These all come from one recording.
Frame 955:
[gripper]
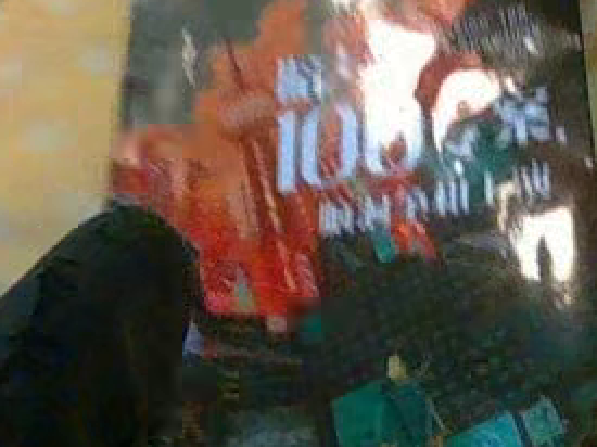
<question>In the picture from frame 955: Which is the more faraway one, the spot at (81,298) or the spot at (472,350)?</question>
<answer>spot at (472,350)</answer>
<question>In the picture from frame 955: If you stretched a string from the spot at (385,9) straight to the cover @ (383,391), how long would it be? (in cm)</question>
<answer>10.7</answer>
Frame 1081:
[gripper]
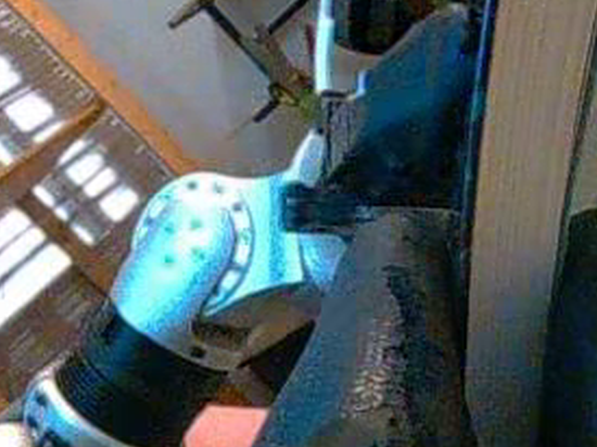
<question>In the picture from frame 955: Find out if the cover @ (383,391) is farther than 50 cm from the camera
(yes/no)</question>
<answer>No.</answer>
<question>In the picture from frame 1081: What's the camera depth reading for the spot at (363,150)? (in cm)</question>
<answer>20.4</answer>
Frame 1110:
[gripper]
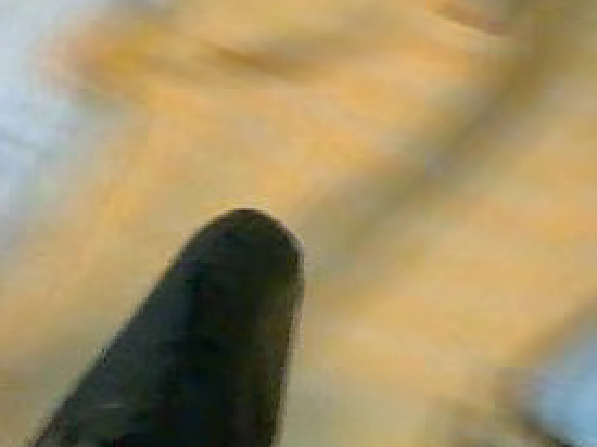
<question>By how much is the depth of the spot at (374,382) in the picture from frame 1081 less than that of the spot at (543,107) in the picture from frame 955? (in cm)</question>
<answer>15.2</answer>
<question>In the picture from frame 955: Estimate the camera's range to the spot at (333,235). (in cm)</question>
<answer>22.9</answer>
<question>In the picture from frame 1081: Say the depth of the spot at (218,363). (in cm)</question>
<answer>32.9</answer>
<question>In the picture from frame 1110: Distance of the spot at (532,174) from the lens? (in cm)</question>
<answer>28.7</answer>
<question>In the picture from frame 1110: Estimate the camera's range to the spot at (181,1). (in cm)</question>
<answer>47.6</answer>
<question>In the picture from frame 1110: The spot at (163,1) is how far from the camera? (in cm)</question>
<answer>48.5</answer>
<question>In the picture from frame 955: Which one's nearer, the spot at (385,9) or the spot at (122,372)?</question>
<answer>spot at (122,372)</answer>
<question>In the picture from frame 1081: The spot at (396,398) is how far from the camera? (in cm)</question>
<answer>6.3</answer>
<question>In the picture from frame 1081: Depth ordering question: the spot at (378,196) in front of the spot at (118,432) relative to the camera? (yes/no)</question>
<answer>Yes.</answer>
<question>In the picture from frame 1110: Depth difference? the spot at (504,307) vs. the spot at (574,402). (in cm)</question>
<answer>3.4</answer>
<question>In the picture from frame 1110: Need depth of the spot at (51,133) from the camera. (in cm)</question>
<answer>44.3</answer>
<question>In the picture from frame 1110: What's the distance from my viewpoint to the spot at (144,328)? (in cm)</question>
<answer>8.0</answer>
